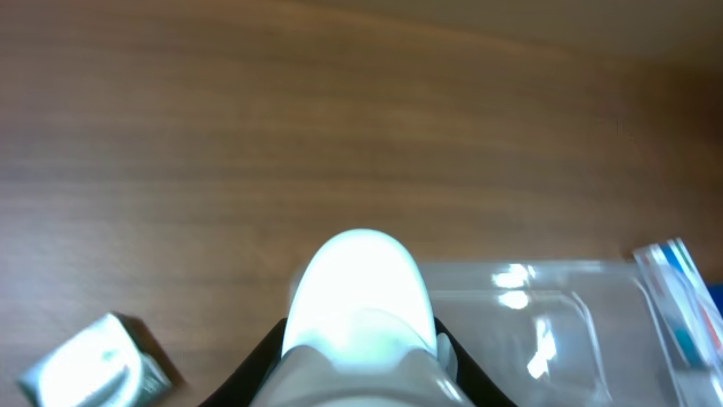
What's the depth to the container at x=544, y=340?
Answer: 35.4cm
Give the depth of the spot at pixel x=593, y=326 relative to the camera.
Answer: 37.2cm
Distance between the container at x=544, y=340 and the spot at pixel x=147, y=60 please
Answer: 47.8cm
Camera-to-spot at pixel x=458, y=48 range?
Answer: 47.8cm
Please tell me the depth of the spot at pixel x=33, y=248 as seen from the camera.
Answer: 28.6cm
Let me know the depth of the spot at pixel x=147, y=60.
Answer: 37.0cm
Tell me the distance between the spot at pixel x=593, y=326 and the spot at pixel x=458, y=48.
Answer: 35.9cm
distance camera the spot at pixel x=198, y=47
Answer: 38.9cm
